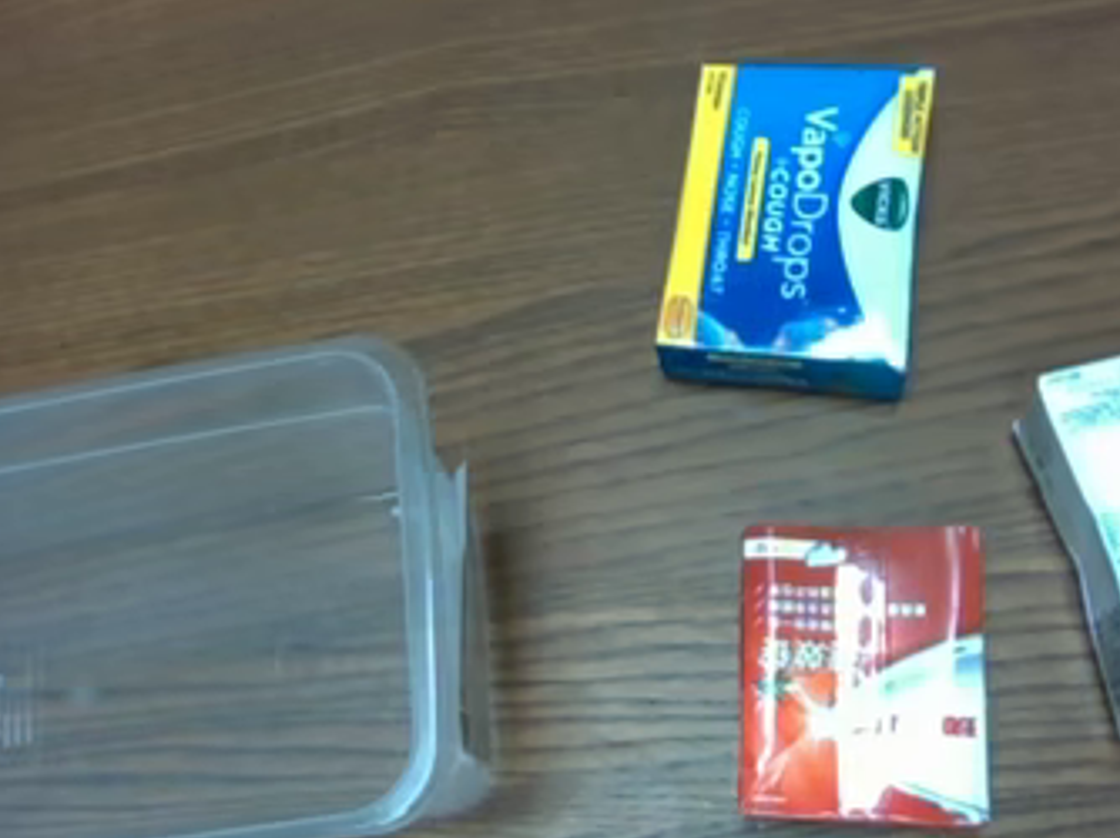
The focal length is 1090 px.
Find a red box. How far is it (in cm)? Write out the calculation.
Pixel: (870, 675)
Opposite edges: (865, 527), (865, 822)
Size in the image = 822 − 527 = 295 px
Real size ≈ 8.6 cm
Distance = focal length × real size ÷ size in the image = 1090 × 8.6 ÷ 295 = 31.8 cm
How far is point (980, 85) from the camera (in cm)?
39.8
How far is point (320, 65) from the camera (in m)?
0.454
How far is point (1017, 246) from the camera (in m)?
0.377
